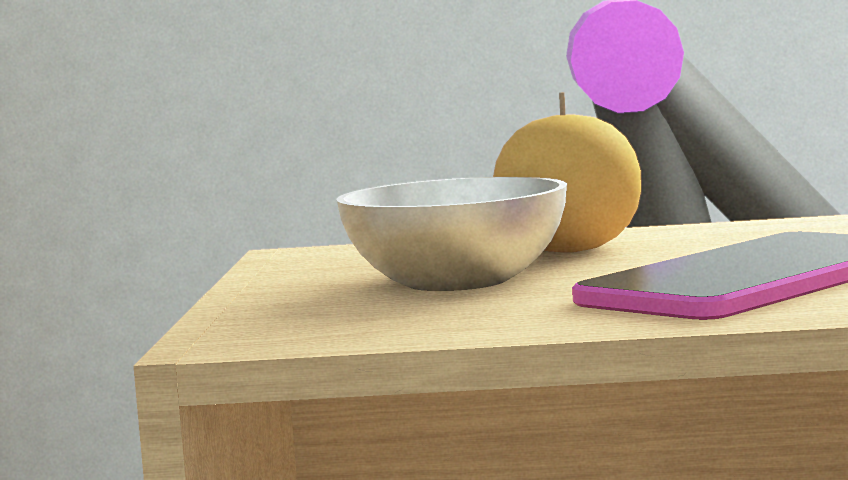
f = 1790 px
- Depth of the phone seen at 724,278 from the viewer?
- It's about 25.8 inches away.
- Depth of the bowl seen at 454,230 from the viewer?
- It's about 27.1 inches away.
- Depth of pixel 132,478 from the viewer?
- It's about 166.6 inches away.
